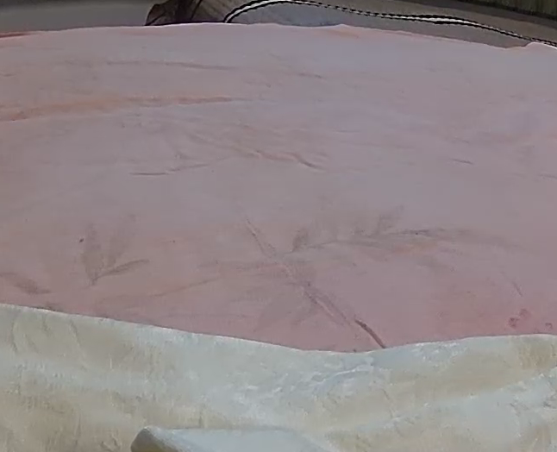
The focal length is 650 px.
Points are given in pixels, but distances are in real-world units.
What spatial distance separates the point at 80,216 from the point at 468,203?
191mm

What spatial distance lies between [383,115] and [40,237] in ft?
0.844

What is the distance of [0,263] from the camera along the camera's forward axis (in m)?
0.230

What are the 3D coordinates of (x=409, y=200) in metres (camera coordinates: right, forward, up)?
(0.064, 0.315, 0.014)

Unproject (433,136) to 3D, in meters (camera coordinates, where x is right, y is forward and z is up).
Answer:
(0.099, 0.407, 0.059)

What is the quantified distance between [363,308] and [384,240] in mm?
55

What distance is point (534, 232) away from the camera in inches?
11.97

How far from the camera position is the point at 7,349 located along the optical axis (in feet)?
0.509

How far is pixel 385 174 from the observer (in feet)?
1.117

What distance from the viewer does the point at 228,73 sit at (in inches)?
18.67

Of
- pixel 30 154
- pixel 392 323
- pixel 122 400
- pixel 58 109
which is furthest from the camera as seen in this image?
pixel 58 109

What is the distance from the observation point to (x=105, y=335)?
16.3 cm

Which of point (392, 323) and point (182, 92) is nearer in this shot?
point (392, 323)

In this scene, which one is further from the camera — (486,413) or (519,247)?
(519,247)

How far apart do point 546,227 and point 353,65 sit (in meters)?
0.272

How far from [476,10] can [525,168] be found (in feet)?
4.305

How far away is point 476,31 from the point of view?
4.089 ft

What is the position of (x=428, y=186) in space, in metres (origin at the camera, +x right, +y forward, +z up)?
(0.078, 0.334, 0.022)

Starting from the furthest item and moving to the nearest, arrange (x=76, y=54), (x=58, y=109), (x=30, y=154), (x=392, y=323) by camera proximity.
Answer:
(x=76, y=54) > (x=58, y=109) > (x=30, y=154) > (x=392, y=323)

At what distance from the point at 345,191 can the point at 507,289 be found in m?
0.097

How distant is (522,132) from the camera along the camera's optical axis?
1.466ft

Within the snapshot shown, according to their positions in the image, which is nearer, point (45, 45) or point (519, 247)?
point (519, 247)

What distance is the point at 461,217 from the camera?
0.308 m
